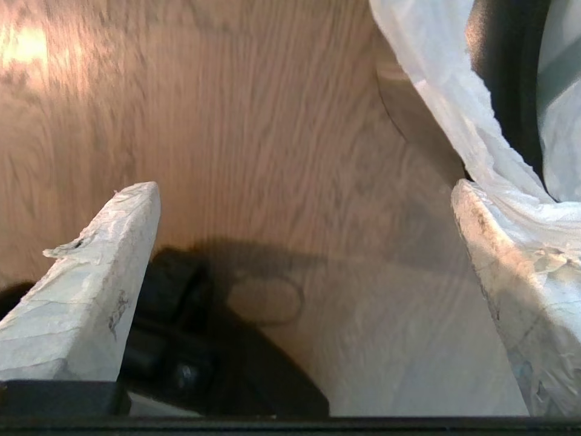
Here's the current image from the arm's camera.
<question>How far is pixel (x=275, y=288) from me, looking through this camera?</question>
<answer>20.7 inches.</answer>
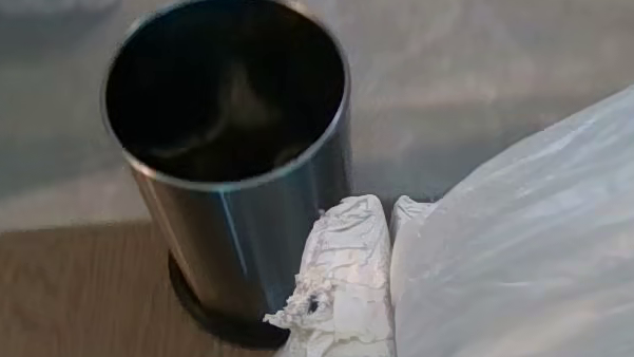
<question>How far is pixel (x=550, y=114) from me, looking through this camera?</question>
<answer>36.0 inches.</answer>
